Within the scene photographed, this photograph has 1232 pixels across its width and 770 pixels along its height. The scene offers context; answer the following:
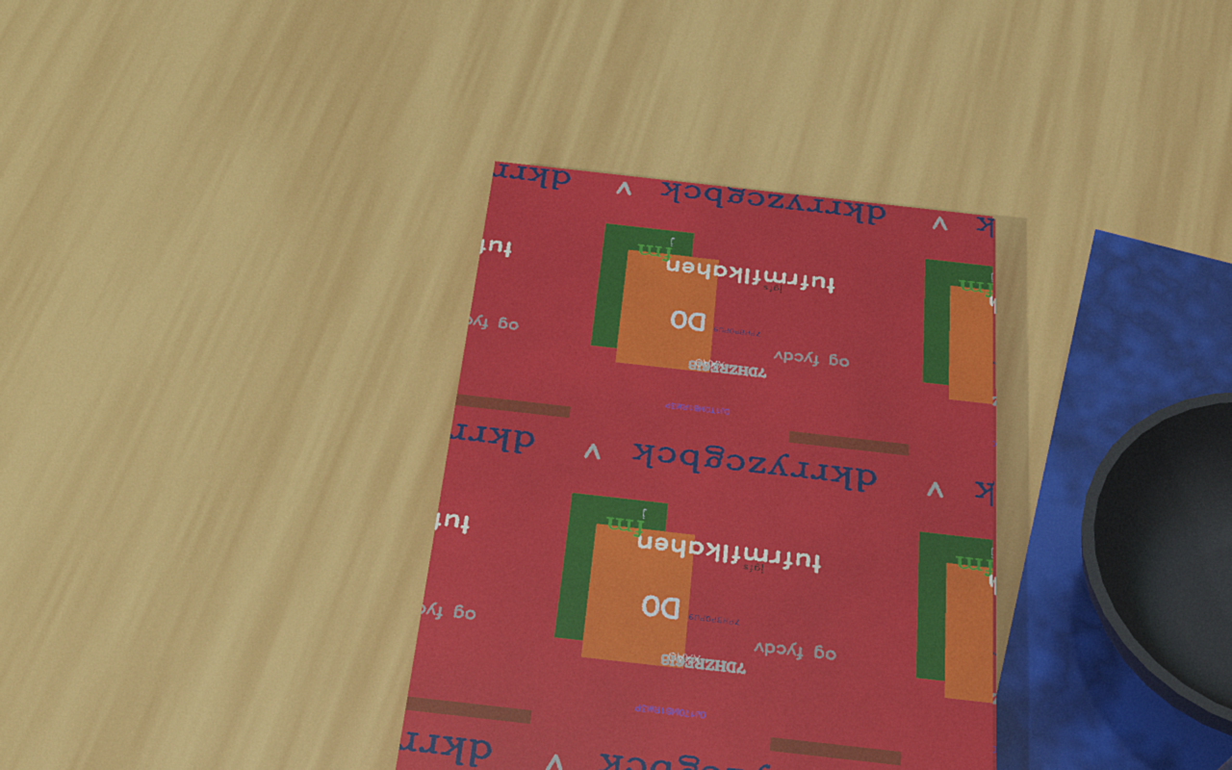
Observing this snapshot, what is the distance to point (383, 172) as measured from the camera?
65.5 centimetres

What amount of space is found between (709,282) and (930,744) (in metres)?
0.145

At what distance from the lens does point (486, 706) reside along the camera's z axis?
55.0cm

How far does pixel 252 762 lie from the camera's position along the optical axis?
21.62 inches

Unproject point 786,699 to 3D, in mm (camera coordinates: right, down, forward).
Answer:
(41, 75, 556)

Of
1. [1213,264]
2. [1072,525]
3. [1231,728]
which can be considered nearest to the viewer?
[1231,728]

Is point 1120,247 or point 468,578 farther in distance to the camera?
point 1120,247

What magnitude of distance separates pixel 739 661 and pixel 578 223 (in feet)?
0.459

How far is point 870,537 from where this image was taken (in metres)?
0.584

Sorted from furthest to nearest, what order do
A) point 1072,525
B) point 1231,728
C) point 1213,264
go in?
point 1213,264
point 1072,525
point 1231,728

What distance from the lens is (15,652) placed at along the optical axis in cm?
56.2

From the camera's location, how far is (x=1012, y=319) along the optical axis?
0.639 m

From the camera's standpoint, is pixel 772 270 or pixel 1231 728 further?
pixel 772 270

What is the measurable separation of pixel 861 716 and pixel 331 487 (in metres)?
0.147

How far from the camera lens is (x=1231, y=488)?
0.598 metres

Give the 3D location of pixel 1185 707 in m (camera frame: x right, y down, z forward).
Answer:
(0.133, 0.075, 0.542)

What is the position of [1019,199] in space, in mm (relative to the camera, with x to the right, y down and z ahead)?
(115, -53, 663)

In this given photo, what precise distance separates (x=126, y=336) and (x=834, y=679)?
0.686 feet

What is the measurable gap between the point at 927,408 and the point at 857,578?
56 millimetres

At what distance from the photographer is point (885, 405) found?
607 mm

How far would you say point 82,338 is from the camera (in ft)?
2.022

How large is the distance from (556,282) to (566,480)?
0.063m
